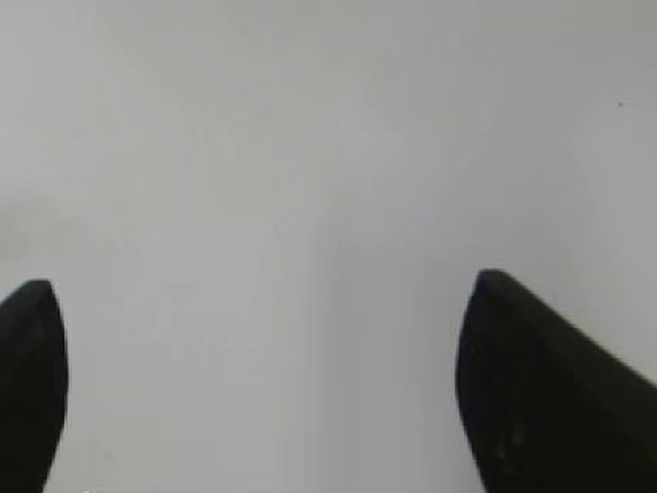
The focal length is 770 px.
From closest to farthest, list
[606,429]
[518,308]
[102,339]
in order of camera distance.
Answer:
[606,429], [518,308], [102,339]

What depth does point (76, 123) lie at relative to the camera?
1.105ft

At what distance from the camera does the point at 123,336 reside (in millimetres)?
350

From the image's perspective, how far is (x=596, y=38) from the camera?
366mm

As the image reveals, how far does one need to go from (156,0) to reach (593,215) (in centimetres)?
22.7

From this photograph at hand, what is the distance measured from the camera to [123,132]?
340 mm

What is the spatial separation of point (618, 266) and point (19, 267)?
0.913 ft

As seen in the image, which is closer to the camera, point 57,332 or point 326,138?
point 57,332

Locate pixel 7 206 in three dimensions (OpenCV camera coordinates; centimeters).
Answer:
(-14.4, -1.8, 33.6)

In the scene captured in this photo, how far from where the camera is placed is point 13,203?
337mm

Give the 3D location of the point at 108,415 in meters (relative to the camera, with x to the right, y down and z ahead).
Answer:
(-0.100, 0.076, 0.353)

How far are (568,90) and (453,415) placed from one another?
0.531 ft

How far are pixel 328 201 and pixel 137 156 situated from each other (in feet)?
0.30

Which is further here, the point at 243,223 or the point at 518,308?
the point at 243,223

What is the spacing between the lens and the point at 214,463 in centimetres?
36.2

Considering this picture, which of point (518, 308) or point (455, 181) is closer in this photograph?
point (518, 308)

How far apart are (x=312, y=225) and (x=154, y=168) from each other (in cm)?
7.7

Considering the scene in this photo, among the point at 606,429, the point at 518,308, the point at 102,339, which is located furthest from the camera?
the point at 102,339

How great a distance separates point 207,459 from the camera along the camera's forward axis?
1.185 feet

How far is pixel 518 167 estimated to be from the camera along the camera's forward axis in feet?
1.21

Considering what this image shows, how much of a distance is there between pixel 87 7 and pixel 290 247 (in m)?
0.14

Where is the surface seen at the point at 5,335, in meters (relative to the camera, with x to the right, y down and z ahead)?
(-0.040, 0.011, 0.096)

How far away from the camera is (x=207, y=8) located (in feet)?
1.11
